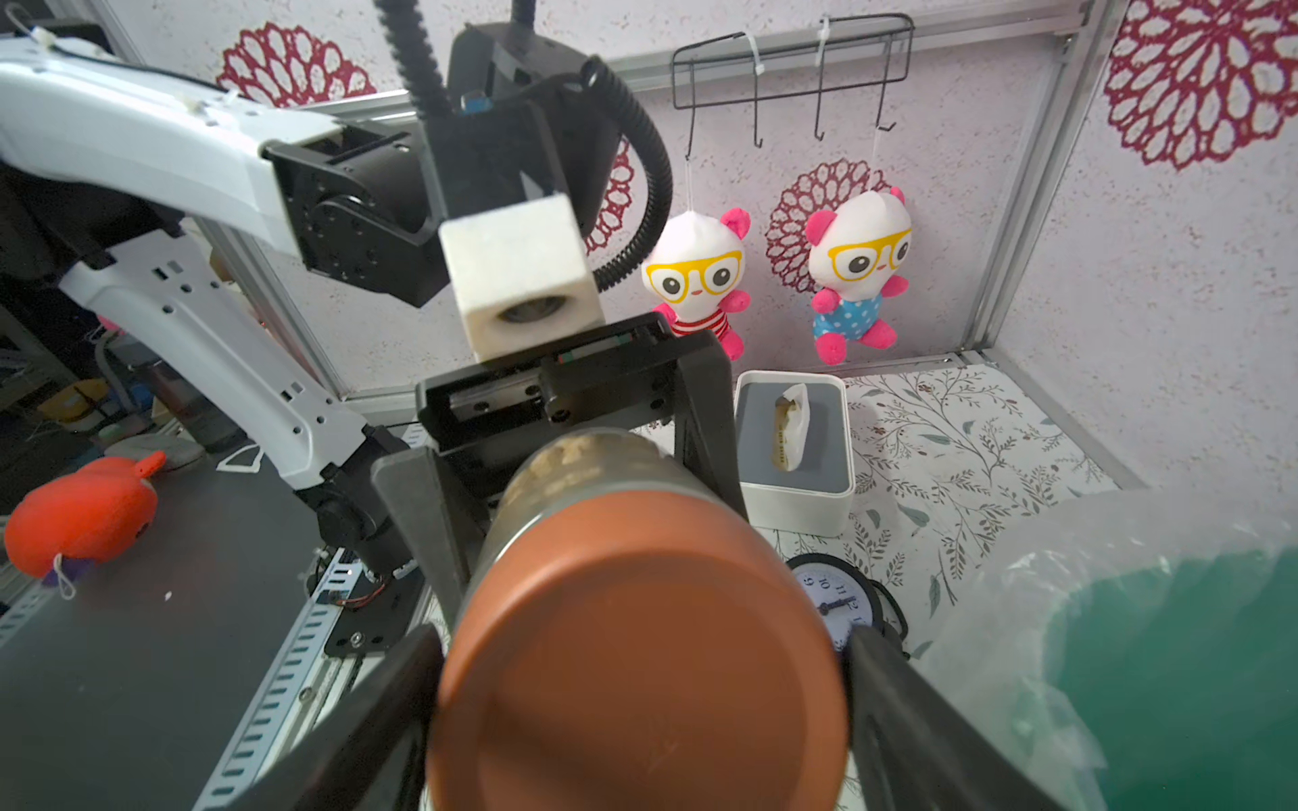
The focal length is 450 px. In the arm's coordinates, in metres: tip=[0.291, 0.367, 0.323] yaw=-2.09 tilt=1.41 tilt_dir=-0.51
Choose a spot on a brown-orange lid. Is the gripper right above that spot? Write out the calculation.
Brown-orange lid: at (633, 653)
Going straight down, the gripper lands at: (646, 655)
Gap right in the image ≈ 0.000 m
Gap up in the image ≈ -0.008 m
Image right, in the arm's axes = (cos(yaw), sin(yaw)) = (cos(-2.09), sin(-2.09)) = (-0.496, -0.868)
Image up, in the arm's axes = (-sin(yaw), cos(yaw)) = (0.868, -0.496)
Move = gap right * image right + gap up * image up = 0.000 * (-0.496, -0.868) + (-0.008) * (0.868, -0.496) = (-0.007, 0.004) m
Target = tip + move = (0.291, 0.367) + (-0.007, 0.004) = (0.284, 0.371) m
Distance to move = sqrt((-0.007)^2 + 0.004^2) = 0.008 m
Lined up (within 0.02 m)? 0.008 < 0.02, so yes
